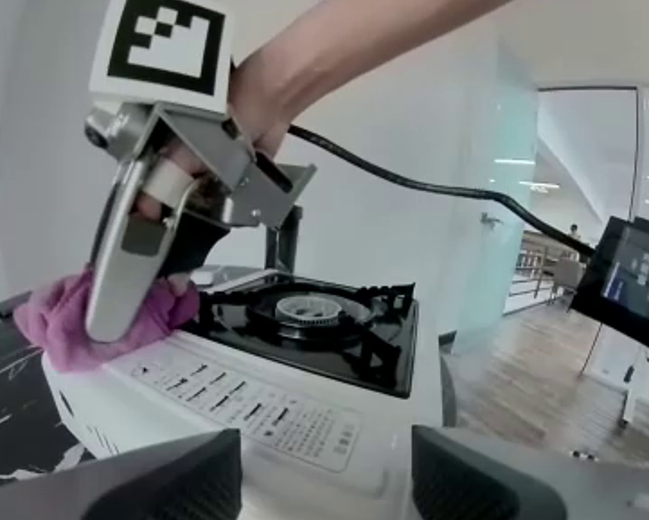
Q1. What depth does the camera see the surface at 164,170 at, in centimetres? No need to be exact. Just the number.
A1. 13

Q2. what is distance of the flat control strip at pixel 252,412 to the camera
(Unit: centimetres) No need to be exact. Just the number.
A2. 12

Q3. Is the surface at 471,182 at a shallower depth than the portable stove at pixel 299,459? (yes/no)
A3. no

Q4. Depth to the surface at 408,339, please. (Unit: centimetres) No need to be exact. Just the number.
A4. 22

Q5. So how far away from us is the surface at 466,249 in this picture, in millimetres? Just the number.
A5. 1753

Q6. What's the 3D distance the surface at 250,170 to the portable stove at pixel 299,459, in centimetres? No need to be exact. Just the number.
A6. 16

